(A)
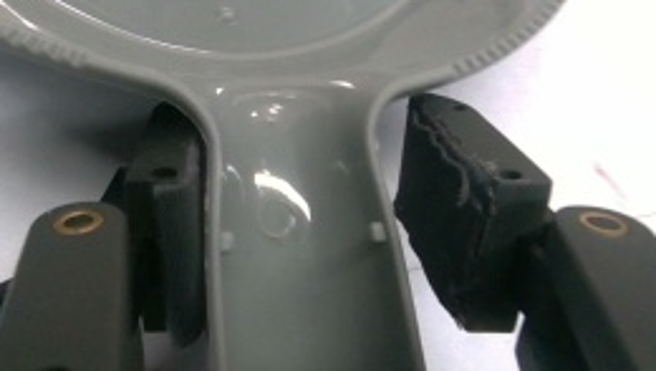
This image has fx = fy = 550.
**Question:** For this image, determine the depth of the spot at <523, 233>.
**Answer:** 3.0 inches

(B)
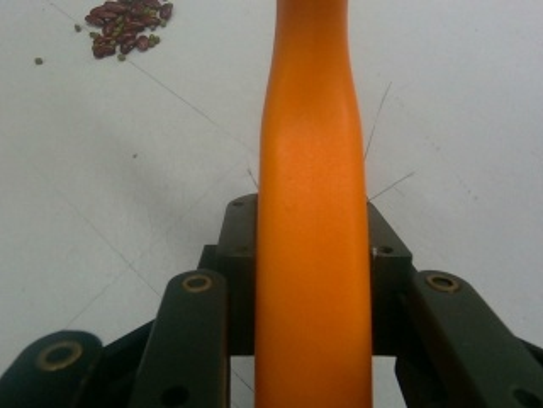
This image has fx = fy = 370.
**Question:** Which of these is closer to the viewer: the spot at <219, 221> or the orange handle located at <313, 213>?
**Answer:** the orange handle located at <313, 213>

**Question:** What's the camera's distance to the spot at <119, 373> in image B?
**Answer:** 2.5 inches

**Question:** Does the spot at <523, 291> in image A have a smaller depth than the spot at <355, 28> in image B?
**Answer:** yep

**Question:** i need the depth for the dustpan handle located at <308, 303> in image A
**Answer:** 3.2 inches

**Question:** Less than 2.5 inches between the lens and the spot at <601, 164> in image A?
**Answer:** nope

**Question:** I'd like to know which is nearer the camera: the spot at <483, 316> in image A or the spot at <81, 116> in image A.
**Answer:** the spot at <483, 316> in image A

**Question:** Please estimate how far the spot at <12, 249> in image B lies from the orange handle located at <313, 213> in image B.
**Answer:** 7.5 inches

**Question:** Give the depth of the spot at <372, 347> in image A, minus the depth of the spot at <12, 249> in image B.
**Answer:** -4.5 inches

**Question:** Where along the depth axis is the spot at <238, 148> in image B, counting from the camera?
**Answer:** 8.5 inches

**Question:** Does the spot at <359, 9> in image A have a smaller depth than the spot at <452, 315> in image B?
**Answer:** nope

